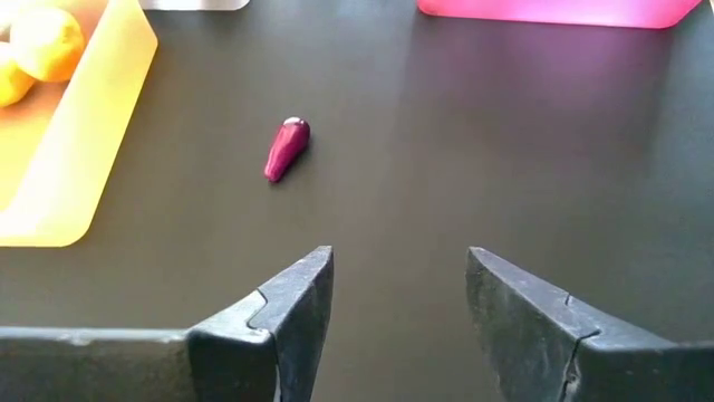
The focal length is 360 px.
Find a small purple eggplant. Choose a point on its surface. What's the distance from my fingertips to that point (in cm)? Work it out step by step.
Where the fingertips would meet: at (393, 267), depth ≈ 11.0 cm
Small purple eggplant: at (286, 147), depth ≈ 29.3 cm
Ahead = object depth - fingertip depth = 29.3 - 11.0 = 18.3 cm
Right of the fingertips ≈ -7.0 cm
Down from the fingertips ≈ -6.5 cm
Straight-line distance = √(ahead² + right² + down²) = √(18.3² + (-7.0)² + (-6.5)²) = 20.6 cm
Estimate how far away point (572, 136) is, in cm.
29.5
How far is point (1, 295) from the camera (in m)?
0.284
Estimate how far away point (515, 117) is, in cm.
30.8
